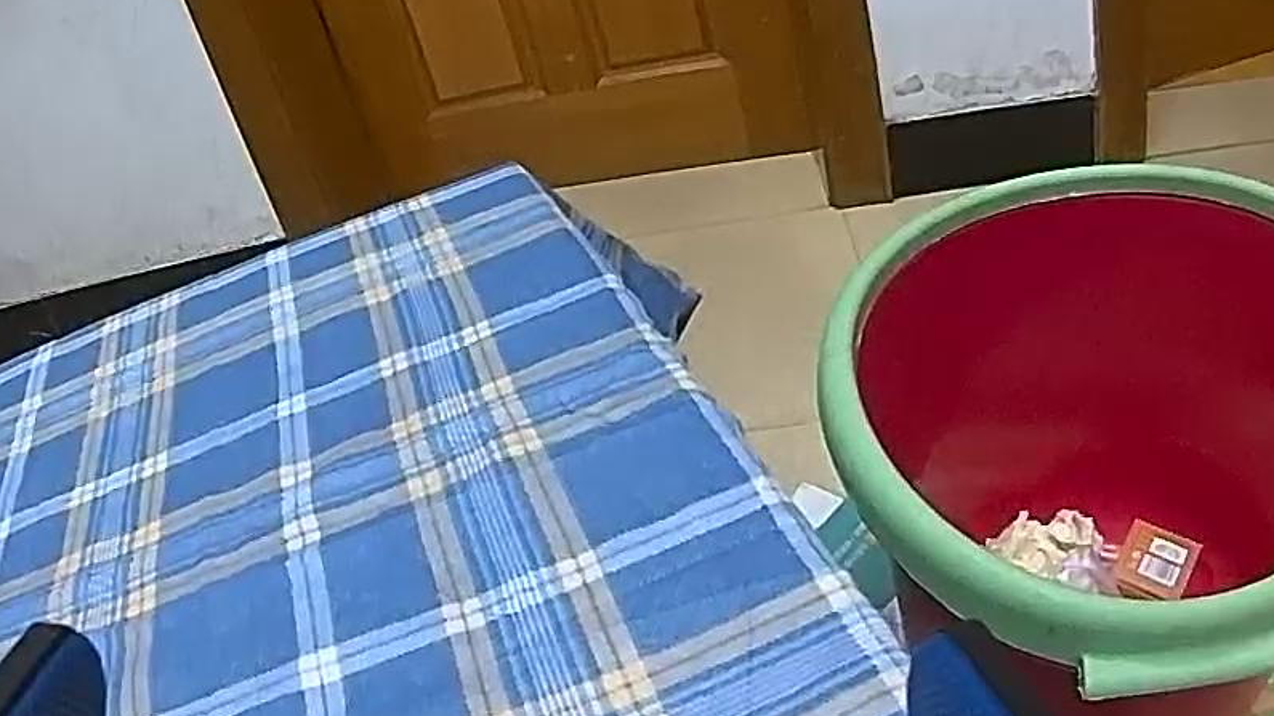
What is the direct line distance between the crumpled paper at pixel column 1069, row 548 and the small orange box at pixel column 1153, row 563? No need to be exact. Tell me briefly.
About 5 centimetres apart.
